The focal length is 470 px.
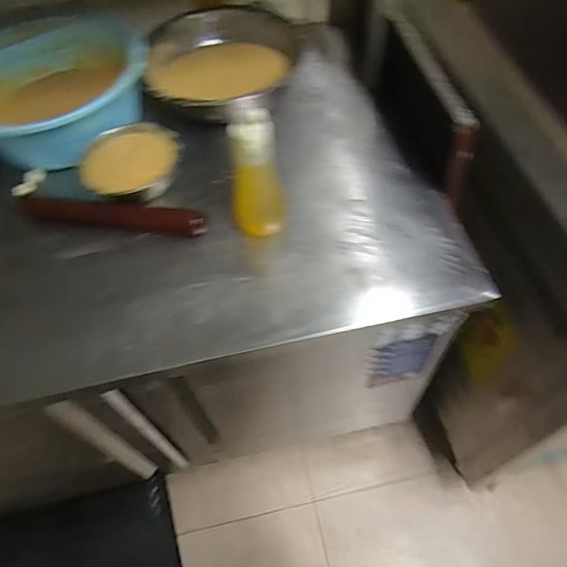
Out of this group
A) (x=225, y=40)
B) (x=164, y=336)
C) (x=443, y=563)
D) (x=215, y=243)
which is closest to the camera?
(x=164, y=336)

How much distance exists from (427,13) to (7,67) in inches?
34.59

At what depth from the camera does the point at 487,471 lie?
1.087 metres

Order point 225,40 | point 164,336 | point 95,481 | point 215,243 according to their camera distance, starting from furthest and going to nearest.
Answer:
point 95,481, point 225,40, point 215,243, point 164,336

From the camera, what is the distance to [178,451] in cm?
103.2

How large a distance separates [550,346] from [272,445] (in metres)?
0.893

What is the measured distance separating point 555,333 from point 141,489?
46.71 inches

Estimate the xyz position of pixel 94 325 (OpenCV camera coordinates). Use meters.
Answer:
(-0.283, 0.063, 0.699)

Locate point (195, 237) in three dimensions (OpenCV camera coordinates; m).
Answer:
(-0.146, -0.076, 0.772)

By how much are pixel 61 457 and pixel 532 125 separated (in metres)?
1.457

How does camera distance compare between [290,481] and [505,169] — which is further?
[290,481]

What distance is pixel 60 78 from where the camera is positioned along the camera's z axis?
100.0 centimetres

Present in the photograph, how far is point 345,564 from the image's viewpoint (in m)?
1.252

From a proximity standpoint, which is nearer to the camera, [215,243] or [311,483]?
[215,243]

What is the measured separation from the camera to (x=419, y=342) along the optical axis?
0.815m

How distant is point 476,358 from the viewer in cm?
101.4

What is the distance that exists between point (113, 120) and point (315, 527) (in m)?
1.151

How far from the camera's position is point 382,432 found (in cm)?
141.5

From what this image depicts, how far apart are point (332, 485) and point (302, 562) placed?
8.37 inches

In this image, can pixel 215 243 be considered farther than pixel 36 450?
No

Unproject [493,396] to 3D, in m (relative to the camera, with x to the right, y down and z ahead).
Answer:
(0.436, 0.235, 0.969)

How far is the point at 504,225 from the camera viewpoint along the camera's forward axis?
0.782m

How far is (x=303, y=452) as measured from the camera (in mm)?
1391
